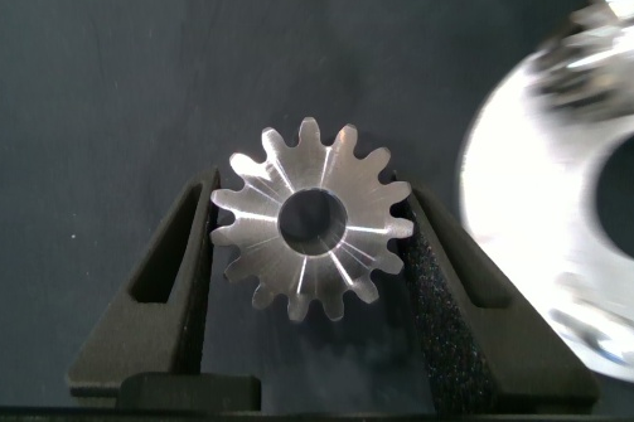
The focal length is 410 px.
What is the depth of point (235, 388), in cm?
6.2
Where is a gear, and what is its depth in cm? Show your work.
Position in the image: (315, 263)
Edges: (312, 119), (312, 299)
Span in the image = 299 - 119 = 180 px
Real span ~ 4.4 cm
Distance = focal length * real span / span in the image = 410 * 4.4 / 180 = 10.0 cm
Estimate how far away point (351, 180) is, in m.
0.10
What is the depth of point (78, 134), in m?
0.18
